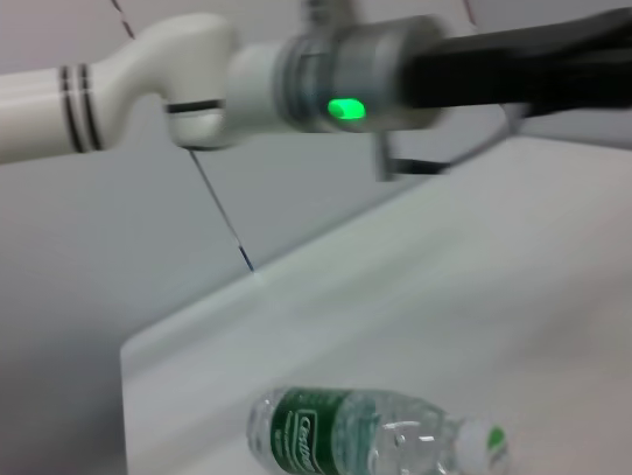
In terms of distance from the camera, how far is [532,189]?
781 mm

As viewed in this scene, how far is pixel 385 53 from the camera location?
41.6 centimetres

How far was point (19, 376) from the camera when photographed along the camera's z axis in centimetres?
85.0

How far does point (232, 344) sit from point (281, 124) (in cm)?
33.2

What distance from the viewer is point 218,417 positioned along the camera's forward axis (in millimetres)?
619

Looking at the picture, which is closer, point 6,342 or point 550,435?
point 550,435

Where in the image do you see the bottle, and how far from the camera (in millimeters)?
(378, 448), 425 millimeters

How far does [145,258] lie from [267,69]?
45.5 centimetres

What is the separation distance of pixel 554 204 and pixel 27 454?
0.695 meters

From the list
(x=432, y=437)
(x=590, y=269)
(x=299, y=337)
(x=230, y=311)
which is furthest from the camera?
(x=230, y=311)

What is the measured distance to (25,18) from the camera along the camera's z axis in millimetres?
748

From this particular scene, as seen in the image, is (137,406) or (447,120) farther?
(447,120)

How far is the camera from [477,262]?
67.9cm

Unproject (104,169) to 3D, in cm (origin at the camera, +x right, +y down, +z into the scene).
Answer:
(-24.3, -7.8, 81.3)

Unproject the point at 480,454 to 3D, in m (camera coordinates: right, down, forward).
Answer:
(0.091, 0.120, 0.392)

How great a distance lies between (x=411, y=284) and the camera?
69.6cm

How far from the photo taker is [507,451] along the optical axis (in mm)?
404

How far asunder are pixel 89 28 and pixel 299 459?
0.538 meters
